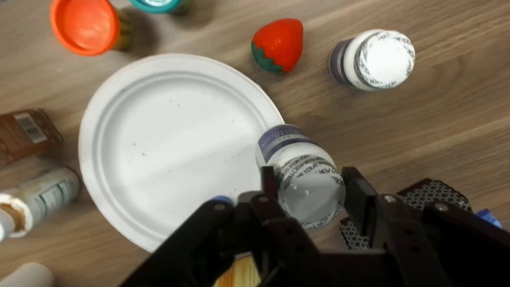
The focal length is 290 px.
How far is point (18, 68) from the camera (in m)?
0.293
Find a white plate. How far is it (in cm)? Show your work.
Position in the image: (179, 116)
Edge pixels: (87, 188), (260, 87)
Size in the image = √((260 - 87)² + (188 - 87)²) = 200 px
Actual size ≈ 21.0 cm
Distance = focal length × actual size / size in the image = 290 × 21.0 / 200 = 30.4 cm
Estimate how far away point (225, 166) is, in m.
0.319
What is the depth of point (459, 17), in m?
0.275
